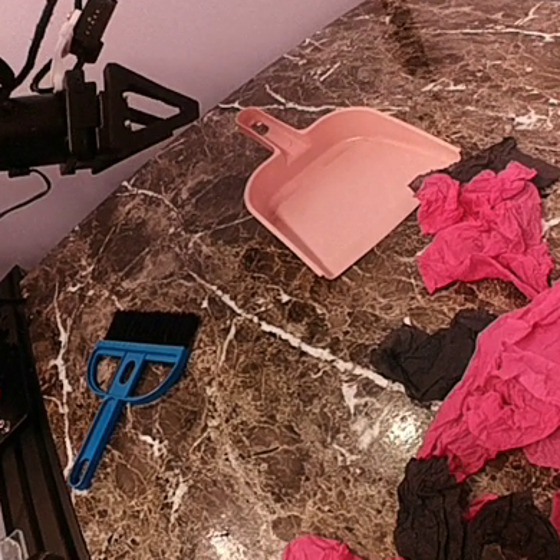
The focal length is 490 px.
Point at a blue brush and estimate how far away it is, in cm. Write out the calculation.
Pixel: (141, 339)
Endpoints: (70, 471), (168, 313)
Span in the image = √((168 - 70)² + (471 - 313)²) = 186 px
Actual span ≈ 14.6 cm
Depth = focal length × actual span / span in the image = 490 × 14.6 / 186 = 38.5 cm
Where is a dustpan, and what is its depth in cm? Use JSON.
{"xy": [329, 193], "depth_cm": 38.2}
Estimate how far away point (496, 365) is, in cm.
22.1
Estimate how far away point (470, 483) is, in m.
0.218
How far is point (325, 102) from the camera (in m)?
0.473
